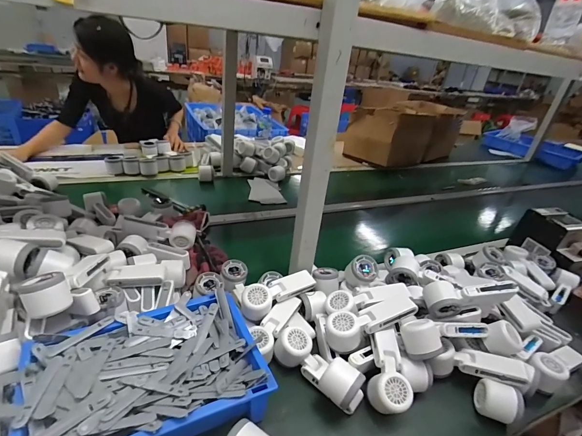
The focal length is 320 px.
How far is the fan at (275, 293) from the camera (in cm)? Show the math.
Edge pixels: (241, 311), (307, 271)
Actual size ≈ 15.5 cm
Size in the image = sqrt((307 - 241)^2 + (311 - 271)^2) = 77 px
Depth = focal length * actual size / size in the image = 320 * 15.5 / 77 = 64.4 cm
